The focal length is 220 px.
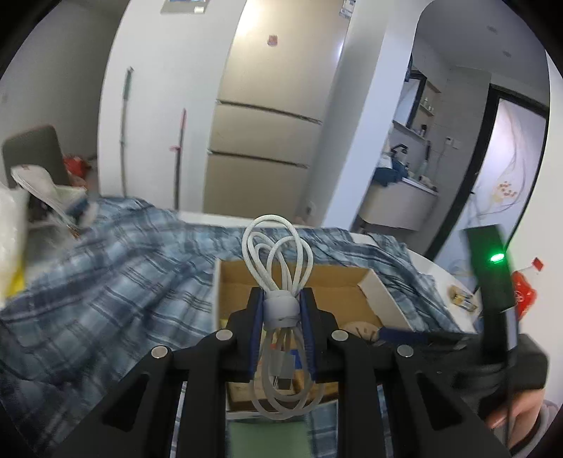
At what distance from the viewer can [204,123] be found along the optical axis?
103.8cm

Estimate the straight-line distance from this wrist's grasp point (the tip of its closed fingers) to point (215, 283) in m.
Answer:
0.118

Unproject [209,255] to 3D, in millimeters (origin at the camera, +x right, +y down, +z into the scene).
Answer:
(-109, 27, 315)

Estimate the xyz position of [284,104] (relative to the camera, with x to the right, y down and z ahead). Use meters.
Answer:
(0.016, -0.629, 0.882)

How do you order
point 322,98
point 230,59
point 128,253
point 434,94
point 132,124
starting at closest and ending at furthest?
point 128,253, point 230,59, point 322,98, point 132,124, point 434,94

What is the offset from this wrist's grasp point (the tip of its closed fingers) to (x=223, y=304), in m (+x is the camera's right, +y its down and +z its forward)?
(-0.070, 0.046, 0.119)

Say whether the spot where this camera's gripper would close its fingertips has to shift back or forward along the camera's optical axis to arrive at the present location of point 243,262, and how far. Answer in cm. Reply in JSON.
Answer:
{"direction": "forward", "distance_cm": 14.1}

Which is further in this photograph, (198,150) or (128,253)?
(198,150)

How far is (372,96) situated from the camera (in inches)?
38.80

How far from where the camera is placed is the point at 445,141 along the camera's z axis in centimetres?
151.3

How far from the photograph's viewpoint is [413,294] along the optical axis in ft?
1.092

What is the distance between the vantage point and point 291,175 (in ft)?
3.605

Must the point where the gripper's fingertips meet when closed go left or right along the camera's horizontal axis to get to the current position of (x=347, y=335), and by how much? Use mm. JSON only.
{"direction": "right", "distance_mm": 27}

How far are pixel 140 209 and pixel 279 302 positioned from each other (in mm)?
325

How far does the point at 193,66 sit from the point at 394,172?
4.970ft

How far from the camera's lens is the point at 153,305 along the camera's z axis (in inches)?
8.21

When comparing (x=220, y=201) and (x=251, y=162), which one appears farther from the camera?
(x=220, y=201)

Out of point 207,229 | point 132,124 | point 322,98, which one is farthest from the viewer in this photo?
point 132,124

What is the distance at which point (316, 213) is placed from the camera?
153.7cm

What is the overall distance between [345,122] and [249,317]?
1.423 metres

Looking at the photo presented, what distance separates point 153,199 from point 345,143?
1.432m

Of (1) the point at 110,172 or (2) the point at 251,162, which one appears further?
(1) the point at 110,172

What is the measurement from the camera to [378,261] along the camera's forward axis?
403 millimetres

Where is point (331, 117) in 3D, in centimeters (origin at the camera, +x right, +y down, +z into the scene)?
(36.4, -87.2, 136.4)

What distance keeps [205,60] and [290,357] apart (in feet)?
5.184

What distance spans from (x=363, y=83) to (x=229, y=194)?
105.8cm

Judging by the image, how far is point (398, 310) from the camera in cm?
26.0
